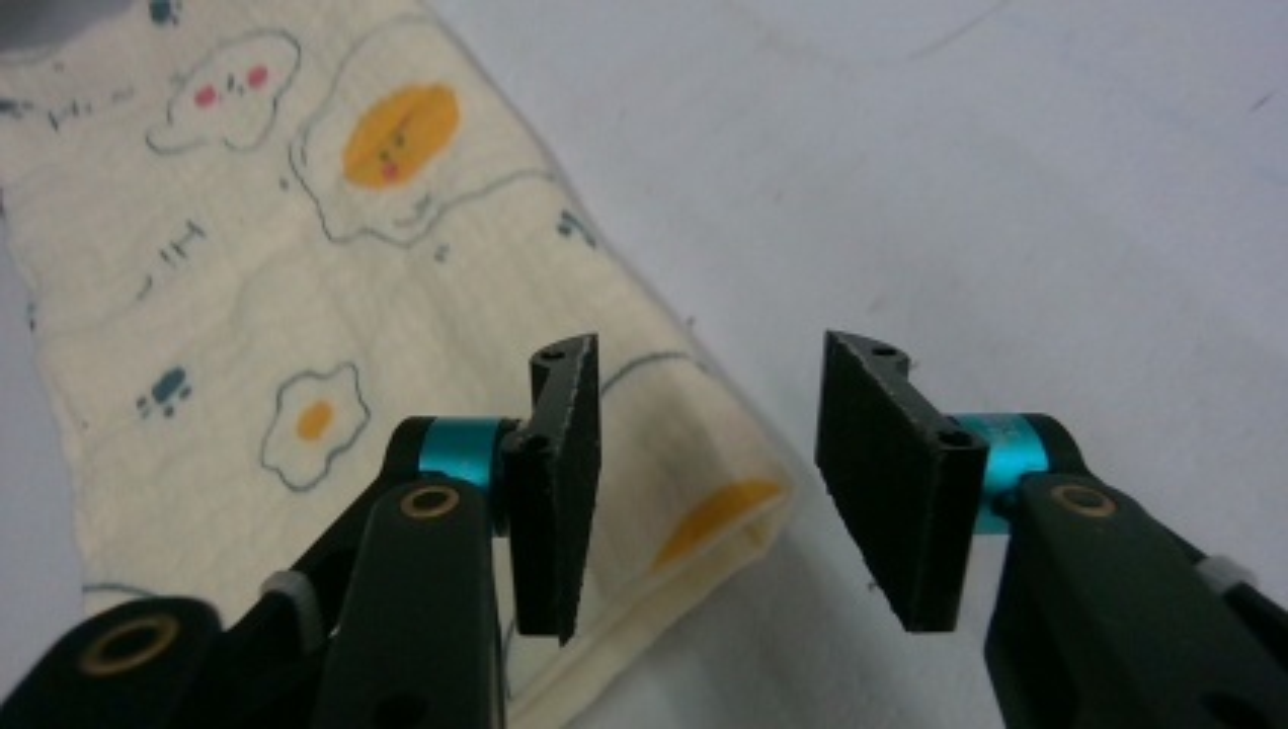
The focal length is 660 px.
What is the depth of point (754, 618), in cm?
11.3
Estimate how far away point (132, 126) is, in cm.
21.9
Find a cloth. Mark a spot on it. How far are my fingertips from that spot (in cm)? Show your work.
Where the fingertips would meet: pixel (695, 402), depth ≈ 11.2 cm
Cloth: pixel (305, 241), depth ≈ 17.5 cm
Ahead = object depth - fingertip depth = 17.5 - 11.2 = 6.3 cm
Right of the fingertips ≈ -9.9 cm
Down from the fingertips ≈ -3.9 cm
Total distance = sqrt(ahead^2 + right^2 + down^2) = sqrt(6.3^2 + (-9.9)^2 + (-3.9)^2) = 12.4 cm
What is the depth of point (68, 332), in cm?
19.1
